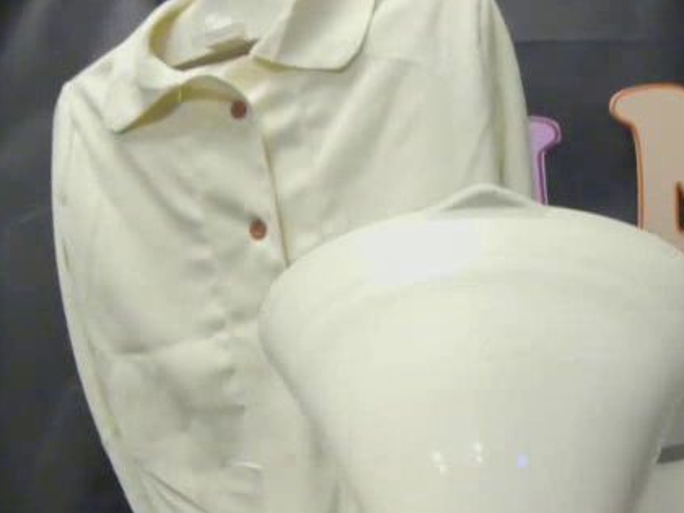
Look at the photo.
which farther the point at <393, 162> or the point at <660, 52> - The point at <660, 52>
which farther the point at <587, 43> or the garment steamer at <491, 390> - The point at <587, 43>
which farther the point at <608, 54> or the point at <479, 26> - The point at <608, 54>
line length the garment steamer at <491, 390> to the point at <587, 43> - 71.1 cm
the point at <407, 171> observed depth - 35.7 cm
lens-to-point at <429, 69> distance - 35.6 cm
